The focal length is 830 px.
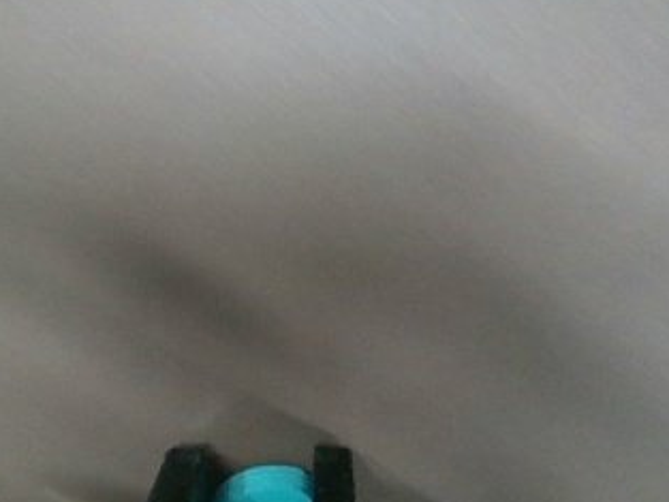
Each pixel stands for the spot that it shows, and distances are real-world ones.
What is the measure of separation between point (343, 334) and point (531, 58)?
6.1 cm

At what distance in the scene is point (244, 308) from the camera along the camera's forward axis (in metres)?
0.16

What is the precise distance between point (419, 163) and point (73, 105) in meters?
0.06

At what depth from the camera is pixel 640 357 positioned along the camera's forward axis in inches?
6.18

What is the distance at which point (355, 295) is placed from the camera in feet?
0.51

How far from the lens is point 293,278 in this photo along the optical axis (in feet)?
0.51

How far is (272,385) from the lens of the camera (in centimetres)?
15.9

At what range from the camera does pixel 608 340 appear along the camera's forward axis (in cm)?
15.6

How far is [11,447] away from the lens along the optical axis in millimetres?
162

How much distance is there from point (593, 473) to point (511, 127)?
2.67 inches

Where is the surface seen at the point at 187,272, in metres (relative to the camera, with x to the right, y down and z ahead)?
(-0.028, 0.004, 0.154)

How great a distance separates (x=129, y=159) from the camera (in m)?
0.15

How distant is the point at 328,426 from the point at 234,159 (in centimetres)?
5.4

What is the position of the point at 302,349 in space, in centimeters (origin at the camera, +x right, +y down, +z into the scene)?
(-0.6, 1.8, 15.7)

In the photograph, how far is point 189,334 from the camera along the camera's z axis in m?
0.16

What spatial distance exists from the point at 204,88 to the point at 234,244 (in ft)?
0.10

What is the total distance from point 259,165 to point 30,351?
0.186 feet

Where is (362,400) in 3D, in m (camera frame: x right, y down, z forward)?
(0.005, 0.028, 0.159)
